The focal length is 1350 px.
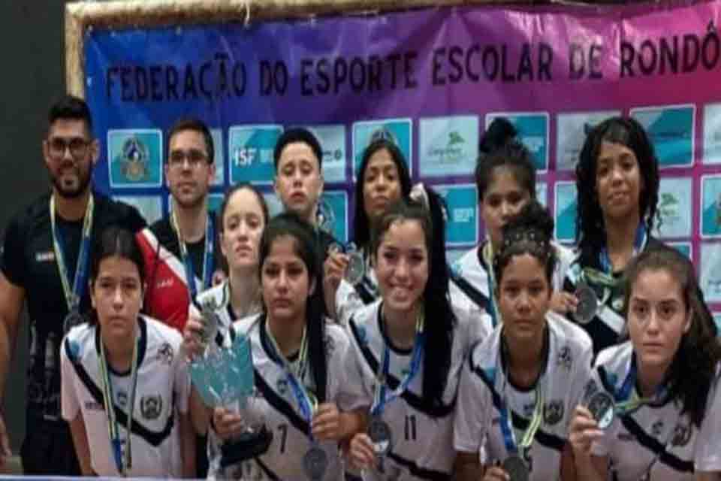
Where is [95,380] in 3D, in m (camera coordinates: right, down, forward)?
(-0.86, 0.45, 4.38)

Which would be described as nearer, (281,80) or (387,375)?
(387,375)

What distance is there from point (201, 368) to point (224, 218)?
0.77 metres

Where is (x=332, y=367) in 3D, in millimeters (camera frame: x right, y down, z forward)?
(-89, 400, 4270)

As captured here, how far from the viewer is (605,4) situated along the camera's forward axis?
18.8ft

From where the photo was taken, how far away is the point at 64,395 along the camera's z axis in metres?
4.50

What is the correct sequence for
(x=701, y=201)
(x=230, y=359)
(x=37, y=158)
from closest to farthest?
(x=230, y=359)
(x=701, y=201)
(x=37, y=158)

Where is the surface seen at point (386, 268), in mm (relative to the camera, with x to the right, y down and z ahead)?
(81, 88, 4211)

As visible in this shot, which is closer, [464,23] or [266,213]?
[266,213]

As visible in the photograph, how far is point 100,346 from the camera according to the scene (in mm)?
4391

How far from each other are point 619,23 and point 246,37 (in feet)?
5.56

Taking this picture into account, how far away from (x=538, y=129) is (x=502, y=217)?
126cm

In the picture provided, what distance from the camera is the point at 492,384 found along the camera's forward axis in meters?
4.12

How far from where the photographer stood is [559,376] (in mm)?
4109

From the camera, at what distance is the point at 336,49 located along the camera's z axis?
19.7ft

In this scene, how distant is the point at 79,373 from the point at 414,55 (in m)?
2.24

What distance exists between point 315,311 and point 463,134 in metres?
1.79

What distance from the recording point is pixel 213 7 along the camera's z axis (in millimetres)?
6188

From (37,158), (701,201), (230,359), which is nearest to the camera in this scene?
(230,359)

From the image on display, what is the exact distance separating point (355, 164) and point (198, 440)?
1.84m

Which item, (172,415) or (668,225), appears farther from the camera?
(668,225)

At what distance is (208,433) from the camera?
14.4ft

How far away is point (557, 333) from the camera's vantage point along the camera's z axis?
4.16m
